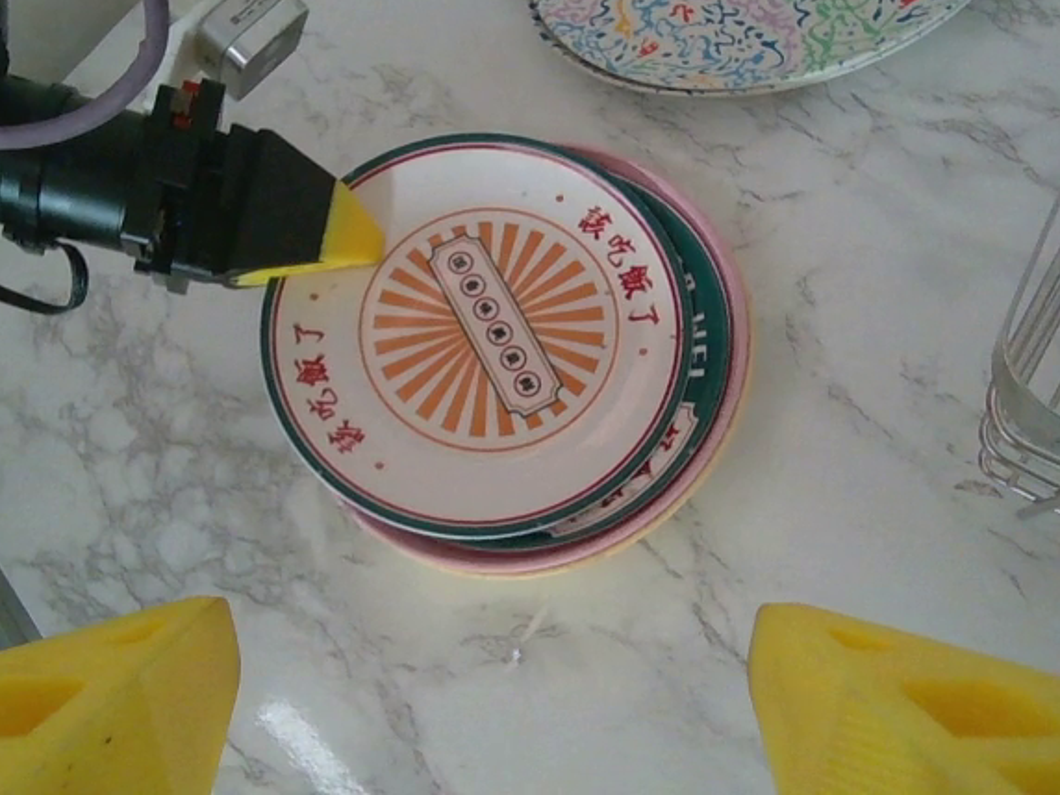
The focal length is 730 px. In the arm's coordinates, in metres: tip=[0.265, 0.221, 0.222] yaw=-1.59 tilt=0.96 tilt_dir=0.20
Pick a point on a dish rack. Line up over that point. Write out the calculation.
Dish rack: at (1042, 323)
Spot straight below the gripper: (666, 707)
Gap right in the picture ~ 0.158 m
Gap up in the picture ~ 0.132 m
Picture right, in the arm's axes = (cos(yaw), sin(yaw)) = (cos(-1.59), sin(-1.59)) = (-0.019, -1.000)
Picture up, in the arm's axes = (-sin(yaw), cos(yaw)) = (1.000, -0.019)
Move = gap right * picture right + gap up * picture up = 0.158 * (-0.019, -1.000) + 0.132 * (1.000, -0.019) = (0.129, -0.161) m
New position = tip + move = (0.265, 0.221) + (0.129, -0.161) = (0.394, 0.060) m
Length of the move = sqrt(0.129**2 + (-0.161)**2) = 0.206 m
Lined up to begin with (within 0.02 m)? 0.206 >= 0.02, so no
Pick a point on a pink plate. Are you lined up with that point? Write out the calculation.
Pink plate: at (449, 555)
Spot straight below the gripper: (666, 707)
Gap right in the picture ~ -0.073 m
Gap up in the picture ~ 0.054 m
Picture right, in the arm's axes = (cos(yaw), sin(yaw)) = (cos(-1.59), sin(-1.59)) = (-0.019, -1.000)
Picture up, in the arm's axes = (-sin(yaw), cos(yaw)) = (1.000, -0.019)
Move = gap right * picture right + gap up * picture up = -0.073 * (-0.019, -1.000) + 0.054 * (1.000, -0.019) = (0.055, 0.072) m
New position = tip + move = (0.265, 0.221) + (0.055, 0.072) = (0.320, 0.293) m
Length of the move = sqrt(0.055**2 + 0.072**2) = 0.091 m
Lined up (within 0.02 m)? 0.091 >= 0.02, so no
